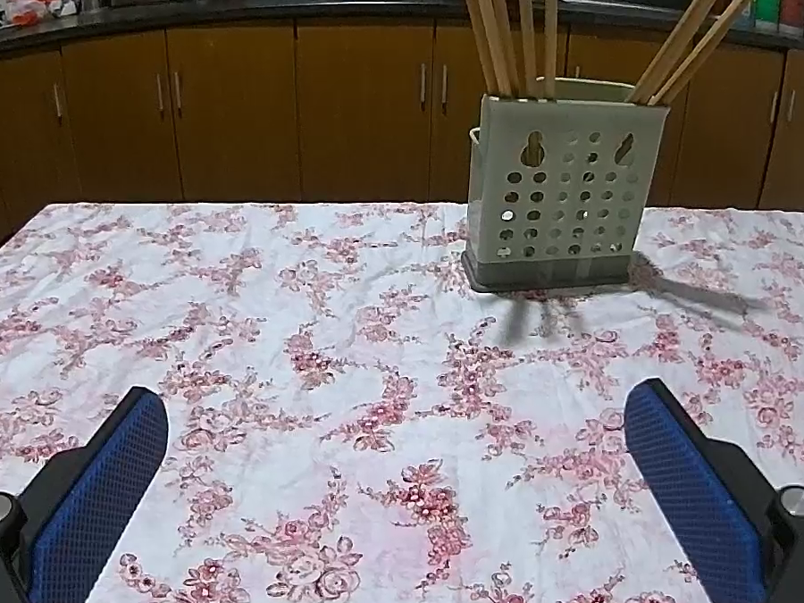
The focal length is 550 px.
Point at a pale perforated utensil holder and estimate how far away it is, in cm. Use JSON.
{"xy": [559, 176], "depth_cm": 36.0}
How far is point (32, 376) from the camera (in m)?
0.29
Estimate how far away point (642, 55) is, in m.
1.45
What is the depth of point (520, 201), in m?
0.37
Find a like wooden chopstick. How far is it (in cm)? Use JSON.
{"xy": [674, 46], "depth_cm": 30.9}
